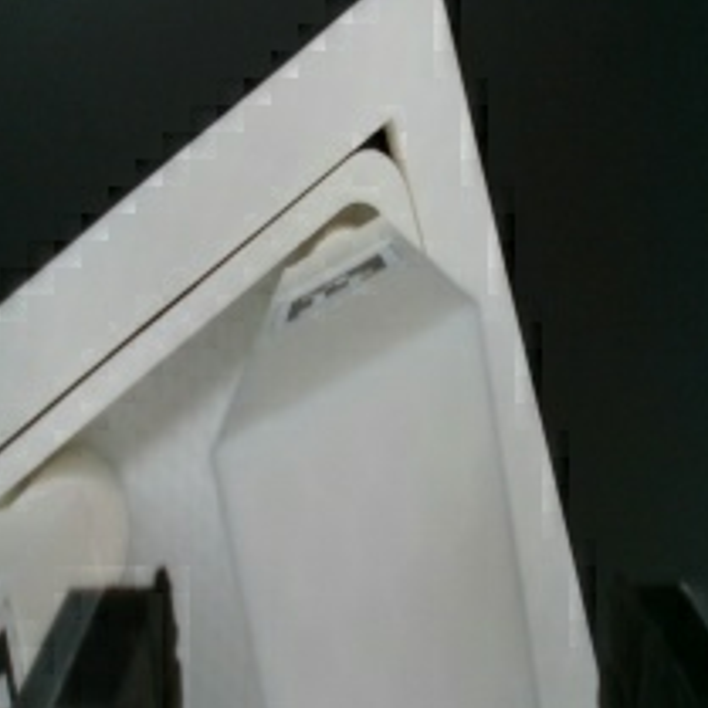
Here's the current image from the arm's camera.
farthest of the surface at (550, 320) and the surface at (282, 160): The surface at (550, 320).
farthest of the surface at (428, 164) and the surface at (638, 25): The surface at (638, 25).
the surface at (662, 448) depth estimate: 20 centimeters.
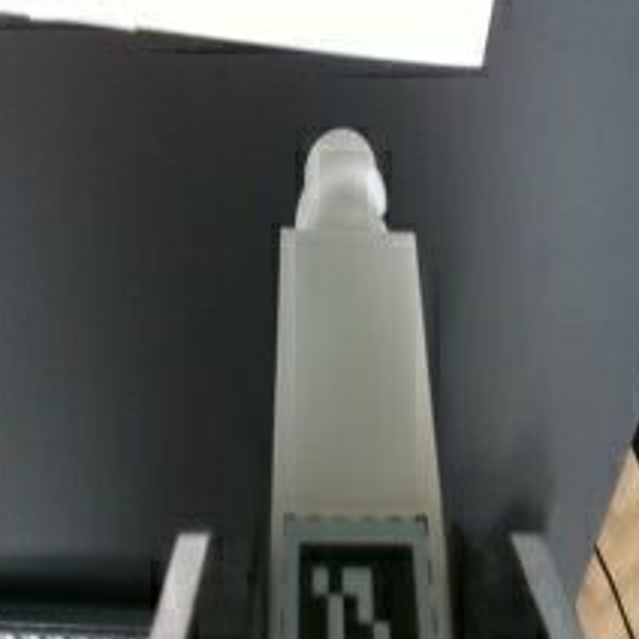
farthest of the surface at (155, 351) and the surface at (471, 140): The surface at (155, 351).
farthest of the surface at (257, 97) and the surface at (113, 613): The surface at (113, 613).
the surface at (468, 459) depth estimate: 38 centimeters.
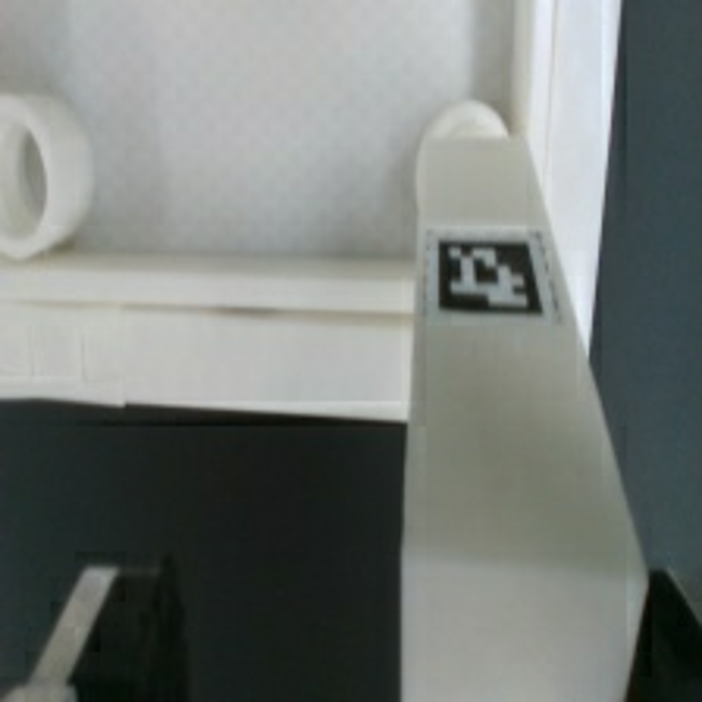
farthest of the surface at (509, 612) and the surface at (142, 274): The surface at (142, 274).
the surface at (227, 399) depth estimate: 19 centimeters.
